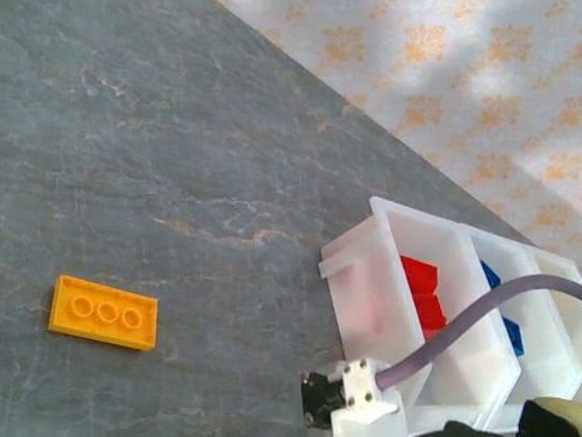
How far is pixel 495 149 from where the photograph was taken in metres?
0.777

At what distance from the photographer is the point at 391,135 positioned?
2.365 feet

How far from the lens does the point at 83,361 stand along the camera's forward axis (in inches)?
12.13

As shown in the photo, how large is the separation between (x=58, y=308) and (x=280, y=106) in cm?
34.8

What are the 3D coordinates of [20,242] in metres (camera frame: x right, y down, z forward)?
(-0.162, 0.014, 0.317)

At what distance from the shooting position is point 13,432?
0.266 metres

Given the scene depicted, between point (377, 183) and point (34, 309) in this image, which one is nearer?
point (34, 309)

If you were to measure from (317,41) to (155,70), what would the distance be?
255 mm

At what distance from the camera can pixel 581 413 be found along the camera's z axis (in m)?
0.085

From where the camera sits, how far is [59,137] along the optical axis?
373mm

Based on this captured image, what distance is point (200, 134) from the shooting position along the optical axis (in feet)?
1.554

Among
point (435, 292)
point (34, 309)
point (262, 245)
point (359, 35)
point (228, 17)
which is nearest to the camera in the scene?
point (34, 309)

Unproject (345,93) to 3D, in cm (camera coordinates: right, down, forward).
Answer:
(6.7, -15.8, 71.0)

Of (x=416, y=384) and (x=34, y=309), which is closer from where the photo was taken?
(x=34, y=309)

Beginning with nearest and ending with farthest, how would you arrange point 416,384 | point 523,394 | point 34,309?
1. point 34,309
2. point 416,384
3. point 523,394

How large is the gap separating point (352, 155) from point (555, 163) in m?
0.333

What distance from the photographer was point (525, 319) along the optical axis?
0.580 m

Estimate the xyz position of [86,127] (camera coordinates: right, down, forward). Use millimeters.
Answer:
(-150, -67, 393)

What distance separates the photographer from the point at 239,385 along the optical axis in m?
0.375

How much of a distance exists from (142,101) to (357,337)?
0.260m

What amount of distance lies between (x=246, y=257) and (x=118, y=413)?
166 mm

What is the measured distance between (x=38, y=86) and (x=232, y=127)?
180 mm

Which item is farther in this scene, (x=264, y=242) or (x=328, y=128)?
(x=328, y=128)
